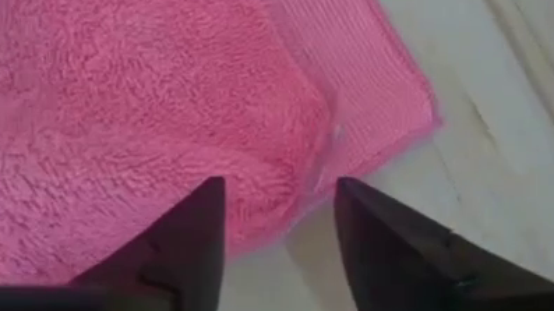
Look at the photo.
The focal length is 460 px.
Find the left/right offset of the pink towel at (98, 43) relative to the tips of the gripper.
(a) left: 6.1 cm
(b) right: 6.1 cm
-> a
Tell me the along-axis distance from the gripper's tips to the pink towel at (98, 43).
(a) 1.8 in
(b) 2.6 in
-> b
